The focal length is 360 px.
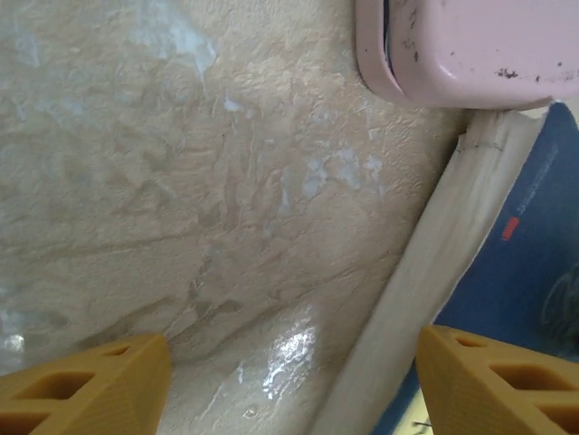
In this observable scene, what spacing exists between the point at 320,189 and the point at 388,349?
0.052 metres

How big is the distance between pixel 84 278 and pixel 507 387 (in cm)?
9.1

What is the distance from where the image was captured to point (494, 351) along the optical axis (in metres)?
0.075

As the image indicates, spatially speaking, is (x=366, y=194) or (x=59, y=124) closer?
(x=59, y=124)

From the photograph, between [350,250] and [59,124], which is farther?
[350,250]

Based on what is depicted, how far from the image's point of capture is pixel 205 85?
0.087 m

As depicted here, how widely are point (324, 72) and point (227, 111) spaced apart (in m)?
0.029

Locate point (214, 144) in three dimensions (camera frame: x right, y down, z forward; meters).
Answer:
(-0.018, -0.018, 0.090)

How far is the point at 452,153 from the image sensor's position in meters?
0.118

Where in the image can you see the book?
(534, 272)

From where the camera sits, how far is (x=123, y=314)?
0.288ft

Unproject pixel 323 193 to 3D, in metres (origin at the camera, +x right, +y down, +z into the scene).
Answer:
(0.011, -0.007, 0.103)

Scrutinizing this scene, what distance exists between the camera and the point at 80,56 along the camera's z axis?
0.255ft

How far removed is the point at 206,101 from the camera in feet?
0.282

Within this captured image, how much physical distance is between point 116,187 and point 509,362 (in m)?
0.093

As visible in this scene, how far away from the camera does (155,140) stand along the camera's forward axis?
8.5 centimetres

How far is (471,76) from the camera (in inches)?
3.32
